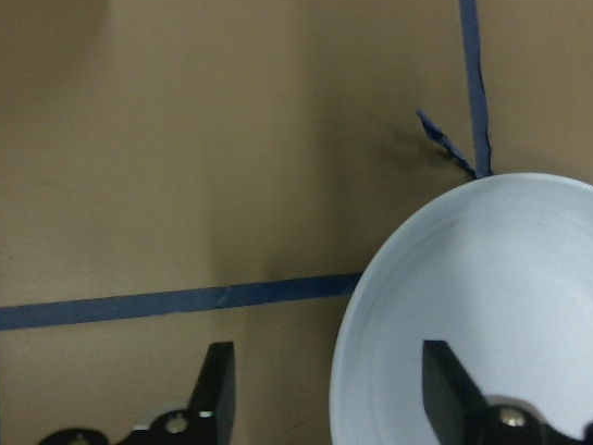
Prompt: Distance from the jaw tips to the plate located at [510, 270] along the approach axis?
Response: 10.0 centimetres.

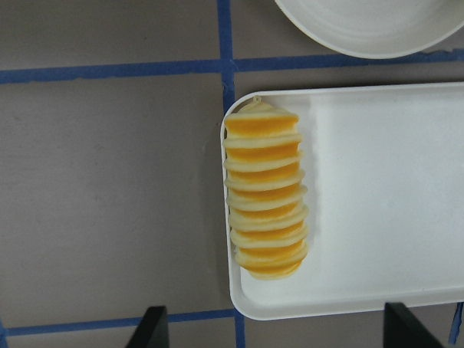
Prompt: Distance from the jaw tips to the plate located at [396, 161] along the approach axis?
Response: 16.7 centimetres.

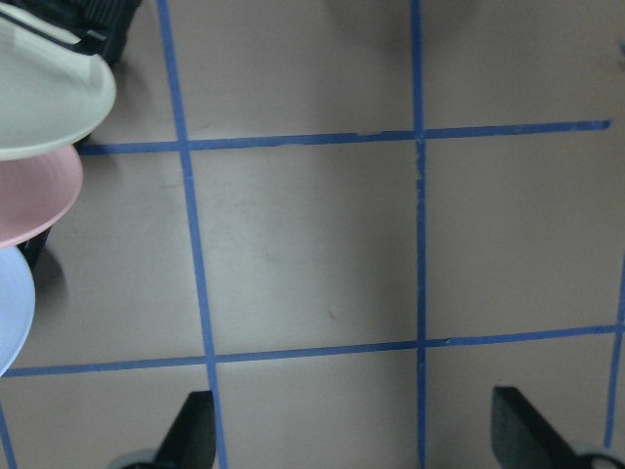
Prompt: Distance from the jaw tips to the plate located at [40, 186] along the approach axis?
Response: 22.8 centimetres.

